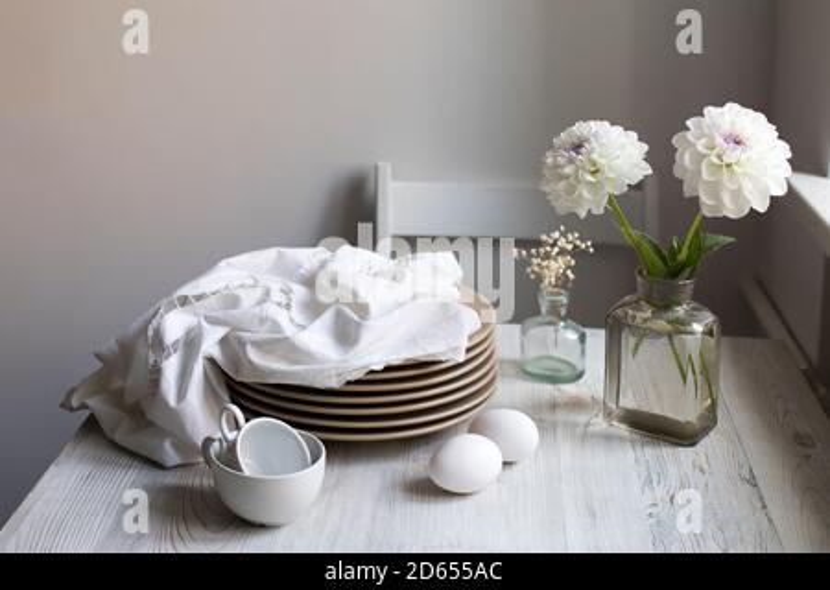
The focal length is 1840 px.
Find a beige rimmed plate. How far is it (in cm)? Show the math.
Position in the image: (377, 393)
Edges: (231, 388), (497, 364)
Span in the image = sqrt((497 - 231)^2 + (388 - 364)^2) = 267 px
Real span ≈ 22.9 cm
Distance from the camera = focal length * real span / span in the image = 1840 * 22.9 / 267 = 157.8 cm
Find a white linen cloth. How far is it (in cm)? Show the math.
Position in the image: (270, 338)
Edges: (63, 404), (458, 279)
Span in the image = sqrt((458 - 63)^2 + (404 - 279)^2) = 414 px
Real span ≈ 35.0 cm
Distance from the camera = focal length * real span / span in the image = 1840 * 35.0 / 414 = 155.6 cm
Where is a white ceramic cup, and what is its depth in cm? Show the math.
Position in the image: (268, 487)
Edges: (213, 478), (320, 489)
Span in the image = sqrt((320 - 213)^2 + (489 - 478)^2) = 108 px
Real span ≈ 8.2 cm
Distance from the camera = focal length * real span / span in the image = 1840 * 8.2 / 108 = 139.7 cm
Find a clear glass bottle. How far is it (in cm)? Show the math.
Position in the image: (663, 362)
Edges: (655, 279), (670, 441)
Span in the image = sqrt((670 - 655)^2 + (441 - 279)^2) = 163 px
Real span ≈ 13.7 cm
Distance from the camera = focal length * real span / span in the image = 1840 * 13.7 / 163 = 154.7 cm
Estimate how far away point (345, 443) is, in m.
1.553
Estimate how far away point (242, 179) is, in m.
2.174
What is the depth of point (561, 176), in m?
1.513
